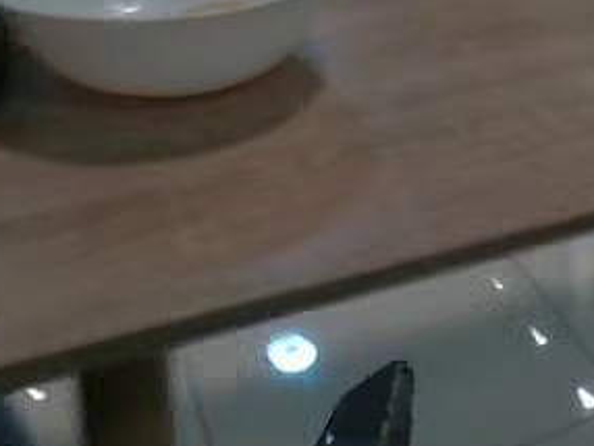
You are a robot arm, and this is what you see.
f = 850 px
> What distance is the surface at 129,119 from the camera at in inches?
roughly 12.8 inches
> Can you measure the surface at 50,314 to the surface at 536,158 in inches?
roughly 6.5 inches
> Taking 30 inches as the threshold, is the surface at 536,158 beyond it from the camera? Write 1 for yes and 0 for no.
0
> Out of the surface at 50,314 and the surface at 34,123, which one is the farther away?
the surface at 34,123
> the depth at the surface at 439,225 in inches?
roughly 10.3 inches
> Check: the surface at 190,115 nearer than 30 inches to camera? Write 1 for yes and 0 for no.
1
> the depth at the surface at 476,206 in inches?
roughly 10.6 inches
